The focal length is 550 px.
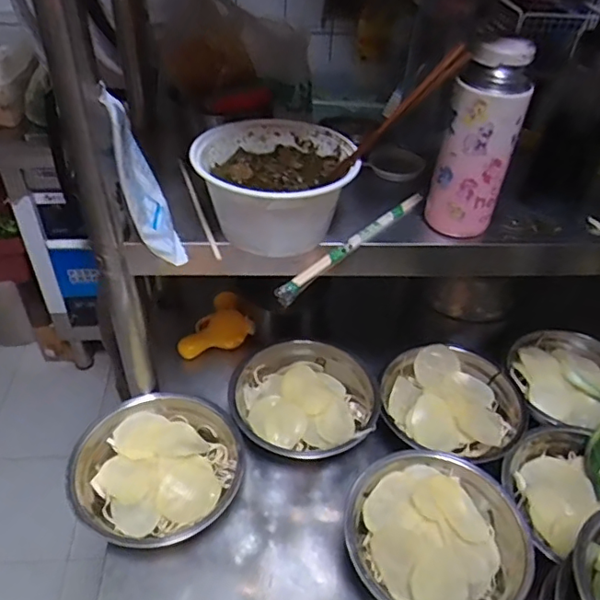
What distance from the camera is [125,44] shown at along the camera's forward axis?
2.243 feet

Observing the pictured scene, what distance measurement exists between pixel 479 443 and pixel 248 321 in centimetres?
36.1

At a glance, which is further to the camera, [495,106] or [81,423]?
[81,423]

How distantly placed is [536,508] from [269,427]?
323mm

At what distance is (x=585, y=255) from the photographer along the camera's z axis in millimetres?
600

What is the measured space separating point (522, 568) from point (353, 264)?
37.0 cm

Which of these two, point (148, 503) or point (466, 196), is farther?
point (148, 503)

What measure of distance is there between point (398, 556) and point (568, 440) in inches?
10.81

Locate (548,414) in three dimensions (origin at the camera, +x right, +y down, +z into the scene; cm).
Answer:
(32.2, 14.8, 71.6)

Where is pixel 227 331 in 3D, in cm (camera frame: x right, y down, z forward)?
(-10.8, 4.7, 82.3)

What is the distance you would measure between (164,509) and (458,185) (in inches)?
18.46

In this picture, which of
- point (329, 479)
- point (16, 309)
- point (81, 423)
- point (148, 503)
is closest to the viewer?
point (148, 503)

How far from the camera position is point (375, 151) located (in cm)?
69.2

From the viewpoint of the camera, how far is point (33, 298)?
64.86 inches

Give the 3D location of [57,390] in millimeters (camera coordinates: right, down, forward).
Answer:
(-756, 283, 1724)

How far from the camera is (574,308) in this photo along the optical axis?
805 millimetres

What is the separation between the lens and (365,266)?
59.1 centimetres

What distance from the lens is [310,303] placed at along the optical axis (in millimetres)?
860

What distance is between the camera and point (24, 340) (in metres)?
1.871

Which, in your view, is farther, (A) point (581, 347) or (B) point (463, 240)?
(A) point (581, 347)

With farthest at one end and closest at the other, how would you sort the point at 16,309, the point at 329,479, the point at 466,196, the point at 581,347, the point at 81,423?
the point at 16,309
the point at 81,423
the point at 581,347
the point at 329,479
the point at 466,196

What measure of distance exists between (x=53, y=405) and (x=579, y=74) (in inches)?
63.96

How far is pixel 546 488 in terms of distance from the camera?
640 mm
